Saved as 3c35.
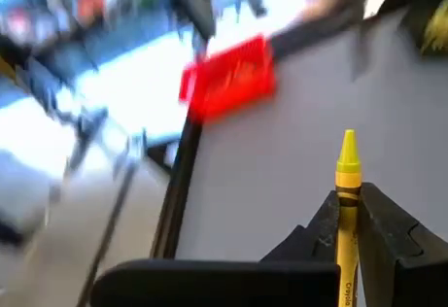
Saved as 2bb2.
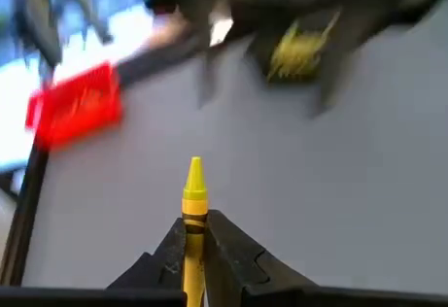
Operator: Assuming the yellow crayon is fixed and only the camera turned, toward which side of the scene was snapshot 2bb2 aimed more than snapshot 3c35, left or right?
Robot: Right
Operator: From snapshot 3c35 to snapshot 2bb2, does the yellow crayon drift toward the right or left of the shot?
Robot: Left
